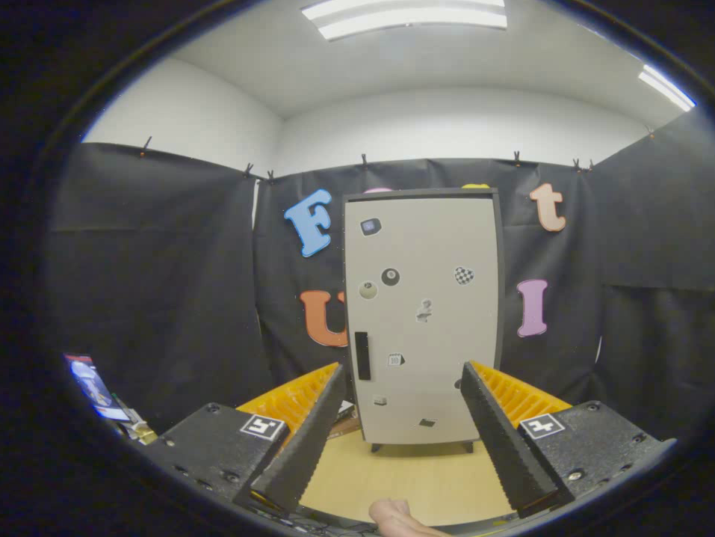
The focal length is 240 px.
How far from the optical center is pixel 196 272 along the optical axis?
959mm

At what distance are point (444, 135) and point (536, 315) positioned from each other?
1.247 meters

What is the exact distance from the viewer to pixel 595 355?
748 mm

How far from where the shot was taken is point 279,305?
3.900ft

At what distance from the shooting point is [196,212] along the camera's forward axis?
0.972 m

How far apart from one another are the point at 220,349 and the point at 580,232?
1.897 meters

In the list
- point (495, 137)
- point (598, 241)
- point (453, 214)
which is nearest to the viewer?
point (453, 214)

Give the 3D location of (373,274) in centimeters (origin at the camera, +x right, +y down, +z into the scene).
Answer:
(3.8, 1.8, 59.4)

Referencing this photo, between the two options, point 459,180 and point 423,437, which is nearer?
point 423,437

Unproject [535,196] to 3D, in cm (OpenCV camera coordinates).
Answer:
(85.3, -42.9, 92.5)

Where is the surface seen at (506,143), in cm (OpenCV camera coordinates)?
(80.8, -84.3, 103.5)

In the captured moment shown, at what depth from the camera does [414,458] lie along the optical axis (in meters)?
0.565

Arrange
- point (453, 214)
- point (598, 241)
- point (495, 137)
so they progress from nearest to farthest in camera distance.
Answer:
1. point (453, 214)
2. point (598, 241)
3. point (495, 137)

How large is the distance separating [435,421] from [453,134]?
5.190 feet

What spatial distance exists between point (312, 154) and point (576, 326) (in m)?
1.980

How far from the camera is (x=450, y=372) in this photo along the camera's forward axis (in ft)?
1.744

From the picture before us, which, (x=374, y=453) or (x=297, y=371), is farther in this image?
(x=297, y=371)

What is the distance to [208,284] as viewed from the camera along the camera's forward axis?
1.007m

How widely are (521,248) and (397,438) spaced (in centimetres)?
102.2

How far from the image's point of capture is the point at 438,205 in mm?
549

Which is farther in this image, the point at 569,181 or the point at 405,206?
the point at 569,181

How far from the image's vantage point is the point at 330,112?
4.988 ft

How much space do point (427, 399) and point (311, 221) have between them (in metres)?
1.054
